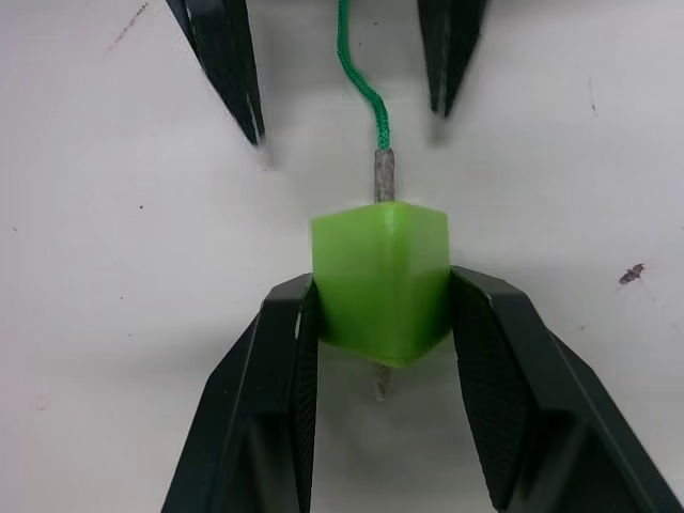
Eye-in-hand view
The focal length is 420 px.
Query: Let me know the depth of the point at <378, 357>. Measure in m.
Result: 0.080 m
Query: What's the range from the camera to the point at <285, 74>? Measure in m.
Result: 0.116 m
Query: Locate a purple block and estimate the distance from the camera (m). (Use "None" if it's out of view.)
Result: None
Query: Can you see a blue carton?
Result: No
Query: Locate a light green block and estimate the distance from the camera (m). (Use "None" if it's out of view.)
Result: <381, 280>, 0.079 m
